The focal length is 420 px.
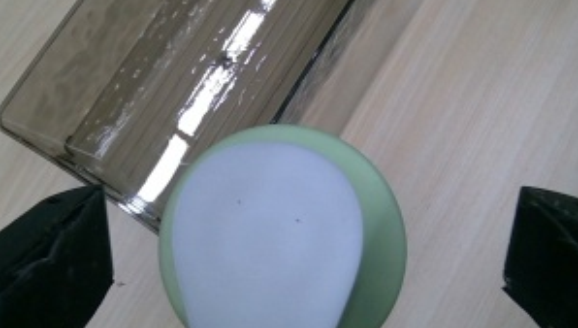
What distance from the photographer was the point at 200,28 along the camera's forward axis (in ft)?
1.133

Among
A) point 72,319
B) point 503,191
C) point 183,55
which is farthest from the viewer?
point 183,55

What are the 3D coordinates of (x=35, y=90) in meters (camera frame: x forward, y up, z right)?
(0.272, 0.049, -0.168)

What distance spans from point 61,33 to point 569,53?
0.370m

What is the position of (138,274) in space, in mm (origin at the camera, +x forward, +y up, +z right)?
(309, -83, -113)

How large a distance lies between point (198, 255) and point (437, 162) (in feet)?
0.903

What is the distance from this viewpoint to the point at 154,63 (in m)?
0.340

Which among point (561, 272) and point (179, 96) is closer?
point (561, 272)

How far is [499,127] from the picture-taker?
325 mm

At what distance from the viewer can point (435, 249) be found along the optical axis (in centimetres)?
30.9

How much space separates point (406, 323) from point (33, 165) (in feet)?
1.018

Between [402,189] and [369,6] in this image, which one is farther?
[369,6]

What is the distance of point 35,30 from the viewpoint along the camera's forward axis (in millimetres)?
351

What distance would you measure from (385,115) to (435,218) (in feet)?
0.282

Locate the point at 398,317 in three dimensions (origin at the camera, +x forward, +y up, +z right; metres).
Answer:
(0.300, -0.110, 0.078)

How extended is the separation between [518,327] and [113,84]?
1.165 feet

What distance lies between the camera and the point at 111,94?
33.6 cm

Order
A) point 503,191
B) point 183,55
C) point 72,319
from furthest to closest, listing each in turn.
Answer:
1. point 183,55
2. point 503,191
3. point 72,319

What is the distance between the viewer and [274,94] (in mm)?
334

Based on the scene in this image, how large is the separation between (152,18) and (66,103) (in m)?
0.099

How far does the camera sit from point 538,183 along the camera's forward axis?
1.038 ft

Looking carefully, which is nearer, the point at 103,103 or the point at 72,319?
the point at 72,319

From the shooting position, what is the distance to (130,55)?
34.2 cm
